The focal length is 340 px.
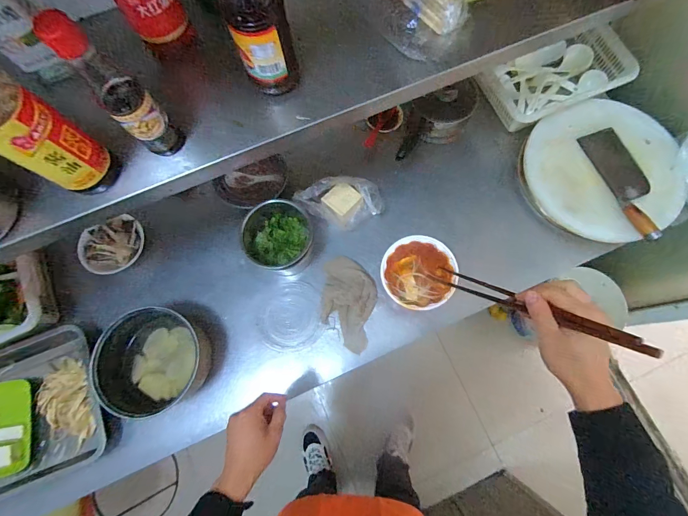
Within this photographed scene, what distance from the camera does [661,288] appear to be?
106.8cm

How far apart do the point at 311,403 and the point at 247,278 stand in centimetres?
83.5

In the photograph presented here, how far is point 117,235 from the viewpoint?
802 mm

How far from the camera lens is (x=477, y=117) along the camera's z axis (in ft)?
2.777

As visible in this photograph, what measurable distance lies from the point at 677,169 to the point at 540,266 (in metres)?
0.369

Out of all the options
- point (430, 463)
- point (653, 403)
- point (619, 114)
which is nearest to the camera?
point (619, 114)

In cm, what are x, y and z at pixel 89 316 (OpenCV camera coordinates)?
(-57.1, 13.3, 79.0)

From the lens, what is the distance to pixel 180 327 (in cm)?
78.7

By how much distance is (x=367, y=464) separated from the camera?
133.7 cm

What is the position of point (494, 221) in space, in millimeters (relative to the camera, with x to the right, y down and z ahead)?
(409, -97, 894)

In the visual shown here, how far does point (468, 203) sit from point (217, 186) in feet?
2.066

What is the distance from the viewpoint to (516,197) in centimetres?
86.9

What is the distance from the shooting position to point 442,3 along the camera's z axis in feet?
1.523

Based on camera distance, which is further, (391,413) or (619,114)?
(391,413)

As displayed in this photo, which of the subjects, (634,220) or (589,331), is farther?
(634,220)

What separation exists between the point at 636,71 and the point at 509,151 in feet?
1.145

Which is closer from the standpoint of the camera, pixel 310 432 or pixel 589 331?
pixel 589 331

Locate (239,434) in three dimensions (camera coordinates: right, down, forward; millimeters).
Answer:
(-151, 259, 494)

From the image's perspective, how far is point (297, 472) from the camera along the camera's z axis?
129.9cm

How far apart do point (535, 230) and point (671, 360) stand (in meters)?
1.351

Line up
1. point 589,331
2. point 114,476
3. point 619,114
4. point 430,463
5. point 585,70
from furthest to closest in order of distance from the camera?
point 430,463 → point 585,70 → point 619,114 → point 114,476 → point 589,331

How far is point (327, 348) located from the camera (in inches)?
30.16

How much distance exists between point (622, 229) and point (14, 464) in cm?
138.3
